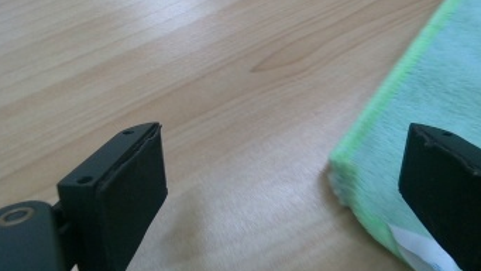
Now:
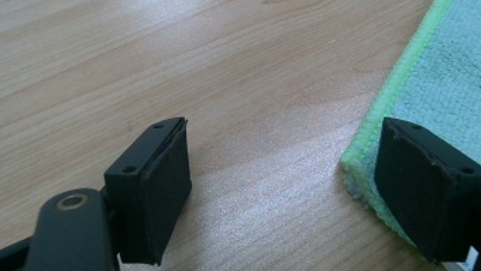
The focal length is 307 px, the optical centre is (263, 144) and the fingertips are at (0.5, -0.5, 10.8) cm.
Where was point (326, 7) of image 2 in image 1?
[312, 75]
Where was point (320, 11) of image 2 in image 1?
[306, 80]
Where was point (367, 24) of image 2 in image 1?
[350, 93]
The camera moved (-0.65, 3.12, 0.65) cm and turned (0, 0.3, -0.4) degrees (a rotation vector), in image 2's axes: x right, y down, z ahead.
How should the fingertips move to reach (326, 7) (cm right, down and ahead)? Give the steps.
Match in image 1: (312, 75)
Lens distortion: small
With the camera's turn undone = (312, 75) rotated by (0, -0.3, 0.4) degrees = (311, 75)
Shift in y = 75 - 7 = 68 px
Pixels from centre = 75 - 144 = -69 px
Depth = (focal length * move down - pixels from centre * move ahead) / shift = (307 * 3.12 - (-69) * 0.65) / 68 = (957.84 - (-44.85)) / 68 = 1002.69 / 68 = 14.7 cm
Right of the camera = (x - centre x) * depth / focal length = (326 - 263) * 14.7 / 307 = 3.0 cm
Down from the camera = (y - centre y) * depth / focal length = (7 - 144) * 14.7 / 307 = -6.6 cm
From the fingertips = (right, down, depth) - fingertips = (3.0, -6.6, 14.7) - (0.5, -0.5, 10.8) = (2.5, -6.1, 3.9) cm
Would closing now pinch that exact spot? no
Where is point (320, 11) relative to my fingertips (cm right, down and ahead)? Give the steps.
Match in image 1: (306, 80)
Lens distortion: small
With the camera's turn undone = (306, 80) rotated by (0, -0.3, 0.4) degrees = (305, 80)
Shift in y = 80 - 11 = 69 px
Pixels from centre = 80 - 144 = -64 px
Depth = (focal length * move down - pixels from centre * move ahead) / shift = (307 * 3.12 - (-64) * 0.65) / 69 = (957.84 - (-41.6)) / 69 = 999.44 / 69 = 14.5 cm
Right of the camera = (x - centre x) * depth / focal length = (320 - 263) * 14.5 / 307 = 2.7 cm
Down from the camera = (y - centre y) * depth / focal length = (11 - 144) * 14.5 / 307 = -6.3 cm
From the fingertips = (right, down, depth) - fingertips = (2.7, -6.3, 14.5) - (0.5, -0.5, 10.8) = (2.2, -5.8, 3.7) cm
Would closing now pinch that exact spot? no
